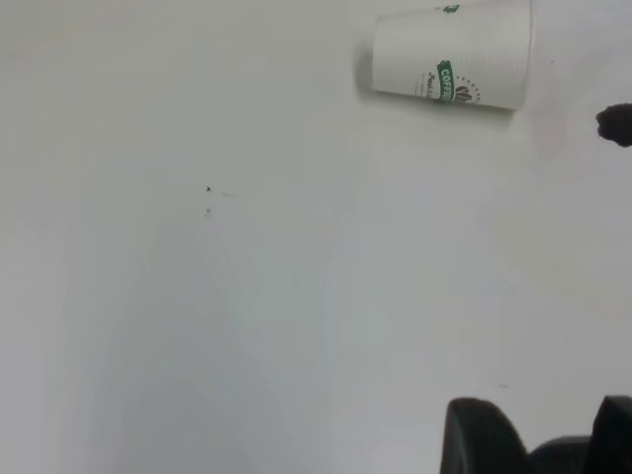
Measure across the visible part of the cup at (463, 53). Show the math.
True size ~ 11.7 cm
Edge pixels: (371, 51), (528, 55)
Apparent size = sqrt((528 - 371)**2 + (55 - 51)**2) = 157 px
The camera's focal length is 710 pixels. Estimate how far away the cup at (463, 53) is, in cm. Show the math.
Depth = focal length * true size / apparent size = 710 * 11.7 / 157 = 52.9 cm
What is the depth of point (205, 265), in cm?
51.5
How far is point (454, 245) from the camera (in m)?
0.523
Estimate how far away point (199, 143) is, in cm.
56.5
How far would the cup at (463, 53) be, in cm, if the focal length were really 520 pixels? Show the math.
Depth = focal length * true size / apparent size = 520 * 11.7 / 157 = 38.8 cm
